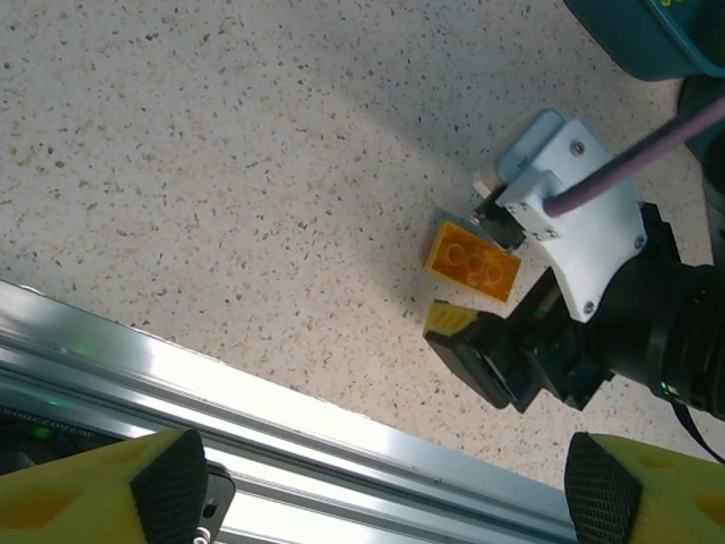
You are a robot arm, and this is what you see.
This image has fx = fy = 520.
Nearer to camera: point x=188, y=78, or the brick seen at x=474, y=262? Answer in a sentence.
That would be point x=188, y=78.

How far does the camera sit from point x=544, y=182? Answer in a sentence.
Its depth is about 193 millimeters.

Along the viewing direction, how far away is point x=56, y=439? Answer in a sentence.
I'd say 238 millimeters.

